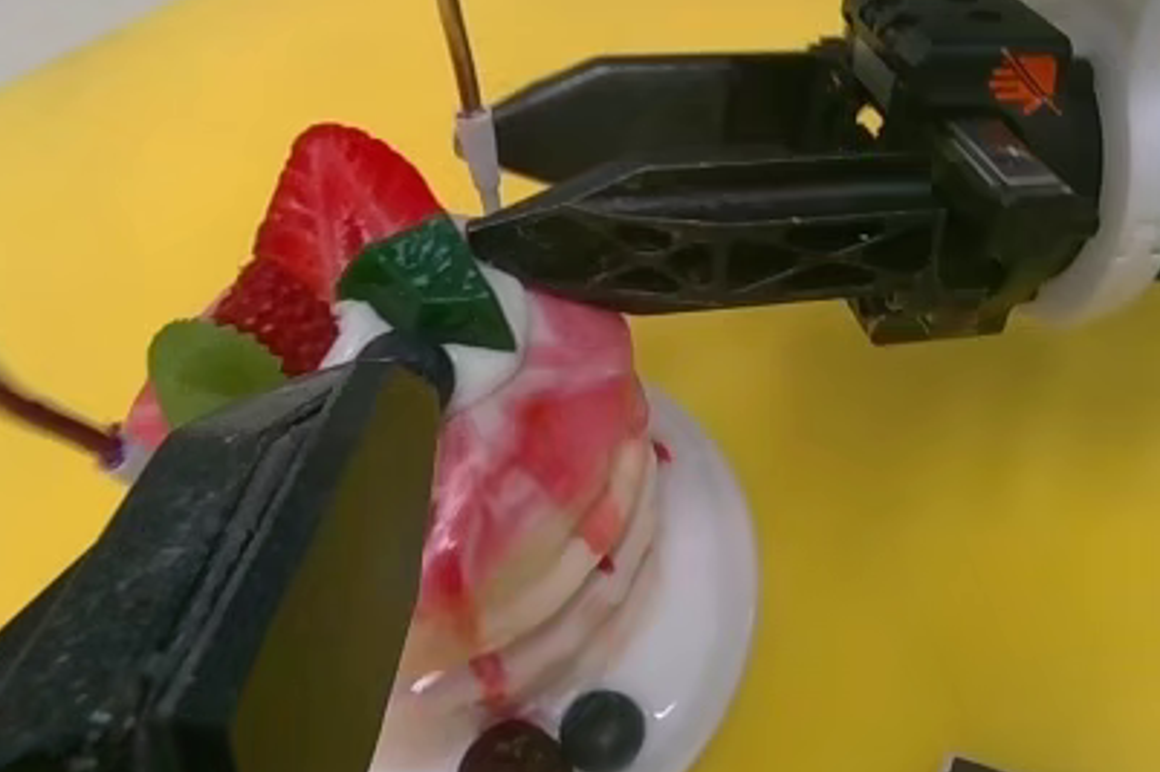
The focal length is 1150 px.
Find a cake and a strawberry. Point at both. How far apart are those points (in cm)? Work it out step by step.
Cake: at (542, 504), depth: about 17.3 cm
Strawberry: at (348, 192), depth: about 18.0 cm
Offset across the image: about 5.7 cm
Depth offset = 18.0 - 17.3 = 0.7 cm
Straight-line distance = sqrt(offset across the image^2 + depth offset^2) = sqrt(5.7^2 + 0.7^2) = 5.7 cm
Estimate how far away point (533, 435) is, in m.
0.17
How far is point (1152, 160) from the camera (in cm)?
18.6
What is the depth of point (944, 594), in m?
0.22
